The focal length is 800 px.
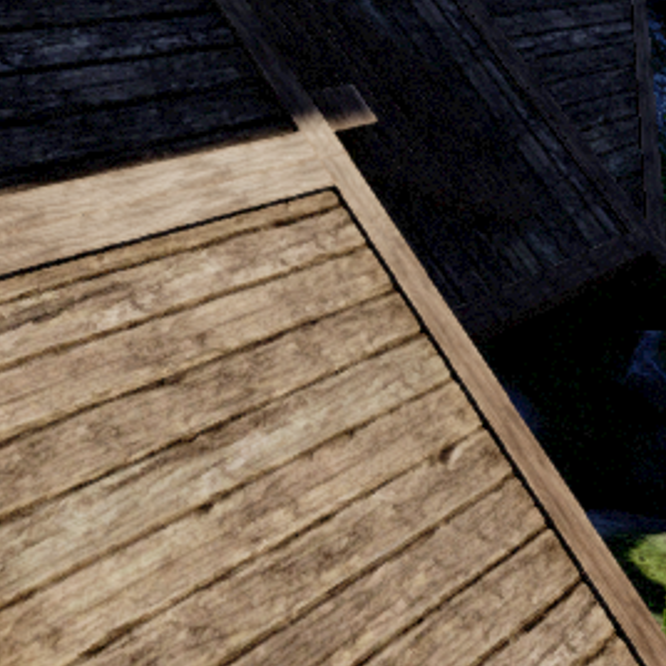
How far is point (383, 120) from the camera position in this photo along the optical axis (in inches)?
187

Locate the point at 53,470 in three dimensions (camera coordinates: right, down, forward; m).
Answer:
(-0.85, 0.42, 2.56)

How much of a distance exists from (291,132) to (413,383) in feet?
4.23

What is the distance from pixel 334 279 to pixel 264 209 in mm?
414

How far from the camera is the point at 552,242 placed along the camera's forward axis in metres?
6.91

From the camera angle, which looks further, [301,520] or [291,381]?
[291,381]

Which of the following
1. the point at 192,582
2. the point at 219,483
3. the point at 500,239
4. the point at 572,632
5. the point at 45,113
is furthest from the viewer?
the point at 500,239

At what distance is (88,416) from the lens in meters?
2.67

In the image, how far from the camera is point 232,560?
8.57ft

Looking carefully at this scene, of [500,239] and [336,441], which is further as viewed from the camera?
[500,239]

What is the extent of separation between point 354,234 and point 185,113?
0.89 m

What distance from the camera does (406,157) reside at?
4.66 meters

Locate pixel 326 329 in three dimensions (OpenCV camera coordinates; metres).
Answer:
(-0.01, -0.02, 3.15)

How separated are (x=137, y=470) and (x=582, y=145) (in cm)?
640

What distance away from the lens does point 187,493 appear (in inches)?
105

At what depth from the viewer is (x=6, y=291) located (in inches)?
109

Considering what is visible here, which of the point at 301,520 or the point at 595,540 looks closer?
the point at 301,520

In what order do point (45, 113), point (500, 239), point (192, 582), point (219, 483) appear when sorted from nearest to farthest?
point (192, 582)
point (219, 483)
point (45, 113)
point (500, 239)

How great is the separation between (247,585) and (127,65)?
2.20 metres

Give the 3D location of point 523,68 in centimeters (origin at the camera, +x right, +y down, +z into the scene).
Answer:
(198, -275, 796)

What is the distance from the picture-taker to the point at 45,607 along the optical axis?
93.5 inches

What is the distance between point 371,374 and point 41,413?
47.0 inches

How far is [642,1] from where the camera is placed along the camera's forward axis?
964cm
